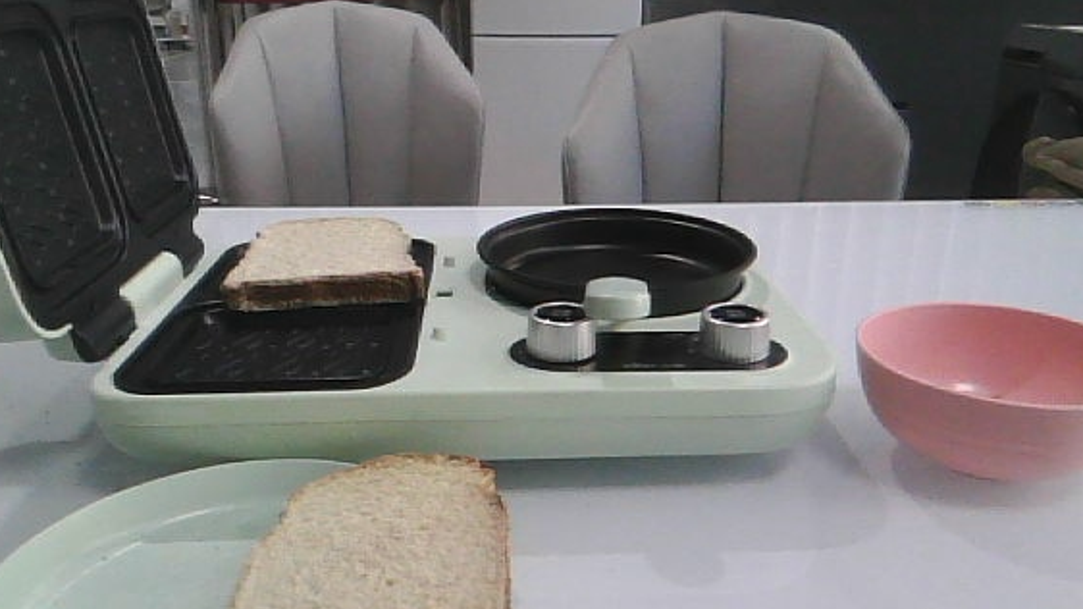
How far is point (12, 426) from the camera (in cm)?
52.8
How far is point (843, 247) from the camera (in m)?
0.842
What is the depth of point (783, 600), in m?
0.383
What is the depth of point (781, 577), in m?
0.398
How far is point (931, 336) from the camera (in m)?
0.526
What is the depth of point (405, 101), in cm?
178.4
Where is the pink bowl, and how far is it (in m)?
(987, 390), 0.519 m
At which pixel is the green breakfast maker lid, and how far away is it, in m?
(54, 170), 0.464 m
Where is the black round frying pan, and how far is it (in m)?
(681, 261), 0.624 m
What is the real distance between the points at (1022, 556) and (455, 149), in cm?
148.4
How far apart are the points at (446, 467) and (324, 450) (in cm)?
6.4
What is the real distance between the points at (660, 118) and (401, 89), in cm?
60.3
